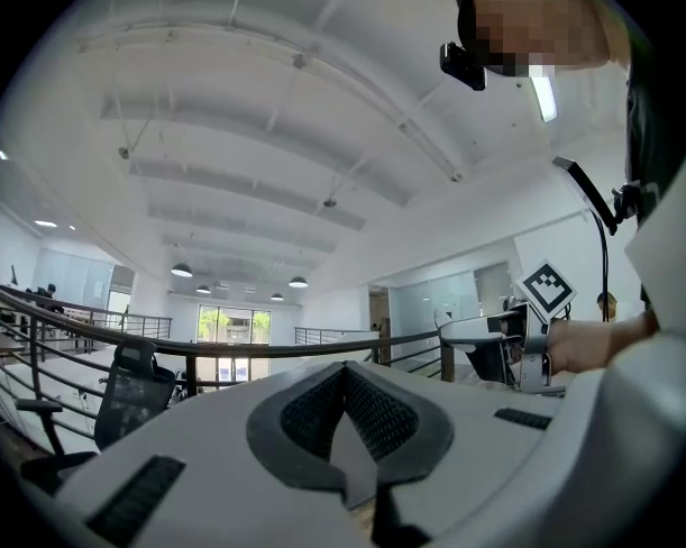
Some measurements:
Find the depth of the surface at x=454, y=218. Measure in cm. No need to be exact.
260 centimetres or so.
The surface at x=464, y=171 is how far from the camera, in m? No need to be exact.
Its depth is about 2.33 metres.
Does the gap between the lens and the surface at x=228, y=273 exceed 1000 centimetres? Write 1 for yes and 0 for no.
0
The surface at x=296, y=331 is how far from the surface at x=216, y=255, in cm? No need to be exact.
Close to 446 centimetres.
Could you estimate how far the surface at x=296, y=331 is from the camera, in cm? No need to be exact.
Its depth is about 710 centimetres.
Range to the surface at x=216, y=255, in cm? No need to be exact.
The depth is 520 centimetres.
